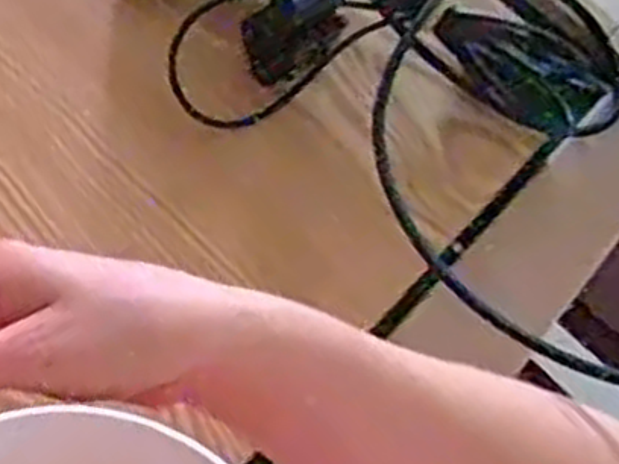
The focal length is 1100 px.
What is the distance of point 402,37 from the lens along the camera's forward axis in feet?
1.853

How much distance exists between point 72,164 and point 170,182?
0.049 meters

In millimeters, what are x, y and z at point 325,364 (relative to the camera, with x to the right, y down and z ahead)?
(4, 47, 410)

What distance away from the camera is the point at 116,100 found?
1.764 feet

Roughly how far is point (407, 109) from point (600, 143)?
9.8 centimetres

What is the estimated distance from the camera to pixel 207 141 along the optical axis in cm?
54.3

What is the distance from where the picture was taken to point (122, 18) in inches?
21.60

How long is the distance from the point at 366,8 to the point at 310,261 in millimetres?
132

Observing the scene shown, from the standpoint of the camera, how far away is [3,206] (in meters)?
0.508

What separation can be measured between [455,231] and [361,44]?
0.104m

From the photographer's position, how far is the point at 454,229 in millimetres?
570

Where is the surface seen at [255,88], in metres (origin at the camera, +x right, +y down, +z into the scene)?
(-0.027, -0.071, 0.551)

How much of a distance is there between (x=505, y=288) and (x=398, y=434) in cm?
17.9

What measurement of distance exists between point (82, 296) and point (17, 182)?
162mm

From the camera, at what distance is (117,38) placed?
0.547 m

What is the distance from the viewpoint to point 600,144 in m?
0.587

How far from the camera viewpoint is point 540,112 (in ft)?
1.899

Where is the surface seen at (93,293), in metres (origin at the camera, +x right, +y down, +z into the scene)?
(-0.073, 0.021, 0.373)
